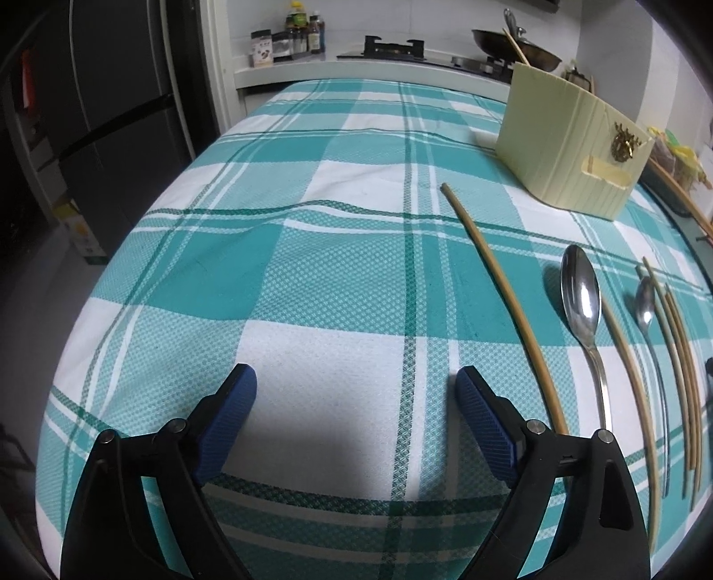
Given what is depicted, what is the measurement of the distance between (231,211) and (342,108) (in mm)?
290

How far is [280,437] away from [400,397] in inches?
2.12

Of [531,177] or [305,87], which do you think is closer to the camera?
[531,177]

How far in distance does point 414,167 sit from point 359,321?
0.559ft

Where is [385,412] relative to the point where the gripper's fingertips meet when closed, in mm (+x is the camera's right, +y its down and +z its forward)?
(13, 14, -22)

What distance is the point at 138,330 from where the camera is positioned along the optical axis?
0.411 feet

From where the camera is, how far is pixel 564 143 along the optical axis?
16.1cm

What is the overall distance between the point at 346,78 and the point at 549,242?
595 mm

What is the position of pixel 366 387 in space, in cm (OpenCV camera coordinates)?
(0.6, 4.0, 11.5)

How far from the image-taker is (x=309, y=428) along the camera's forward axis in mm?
104

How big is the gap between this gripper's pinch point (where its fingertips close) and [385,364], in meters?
0.02

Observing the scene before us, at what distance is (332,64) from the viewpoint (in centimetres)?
47.1

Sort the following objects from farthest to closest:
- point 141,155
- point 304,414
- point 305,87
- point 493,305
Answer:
1. point 141,155
2. point 305,87
3. point 493,305
4. point 304,414

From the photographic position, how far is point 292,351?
12.4 cm

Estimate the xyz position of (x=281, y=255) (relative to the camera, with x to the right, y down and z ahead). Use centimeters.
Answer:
(-4.3, -2.4, 16.0)

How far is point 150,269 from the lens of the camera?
0.15m

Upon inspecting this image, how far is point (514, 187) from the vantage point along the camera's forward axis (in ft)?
0.74

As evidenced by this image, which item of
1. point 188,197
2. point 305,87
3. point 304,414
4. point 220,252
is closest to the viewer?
point 304,414

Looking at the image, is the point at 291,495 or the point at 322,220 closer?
the point at 291,495

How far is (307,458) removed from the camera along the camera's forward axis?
96mm

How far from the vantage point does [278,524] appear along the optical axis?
3.05 inches

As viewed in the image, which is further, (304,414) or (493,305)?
(493,305)

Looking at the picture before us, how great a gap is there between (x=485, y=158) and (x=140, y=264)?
1.152 feet

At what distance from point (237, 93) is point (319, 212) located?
0.64 metres

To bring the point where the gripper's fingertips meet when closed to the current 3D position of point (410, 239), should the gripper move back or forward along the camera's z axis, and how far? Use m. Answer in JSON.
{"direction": "forward", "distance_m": 0.039}

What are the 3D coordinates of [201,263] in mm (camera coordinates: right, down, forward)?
(-98, -21, 157)

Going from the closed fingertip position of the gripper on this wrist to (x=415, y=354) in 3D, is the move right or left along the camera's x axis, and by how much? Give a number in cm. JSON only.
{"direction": "right", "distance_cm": 2.9}
